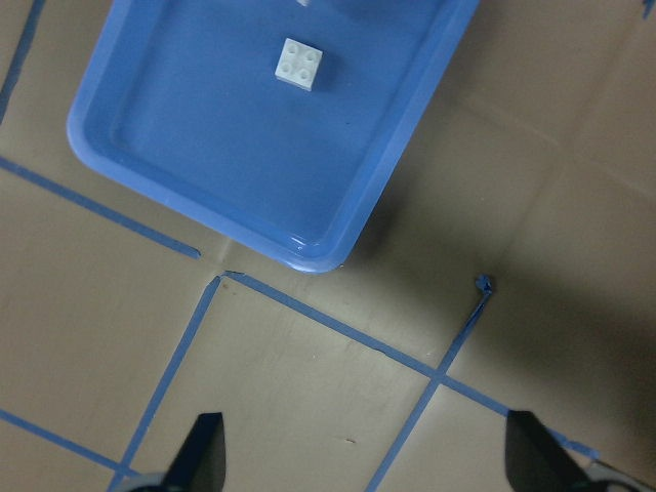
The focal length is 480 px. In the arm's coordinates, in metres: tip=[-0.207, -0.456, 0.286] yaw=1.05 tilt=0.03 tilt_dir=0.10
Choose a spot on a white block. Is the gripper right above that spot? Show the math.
White block: at (299, 60)
Where the gripper would land: (341, 266)
Offset right in the picture: about -0.032 m
Offset up in the picture: about 0.182 m
Picture right, in the arm's axes = (cos(yaw), sin(yaw)) = (cos(1.05), sin(1.05)) = (0.498, 0.867)
Picture up, in the arm's axes = (-sin(yaw), cos(yaw)) = (-0.867, 0.498)
Move = offset right * picture right + offset up * picture up = -0.032 * (0.498, 0.867) + 0.182 * (-0.867, 0.498) = (-0.174, 0.063) m
Target = tip + move = (-0.207, -0.456) + (-0.174, 0.063) = (-0.381, -0.393) m
Distance to move = sqrt((-0.174)^2 + 0.063^2) = 0.185 m
Lined up (within 0.02 m)? 0.185 >= 0.02, so no
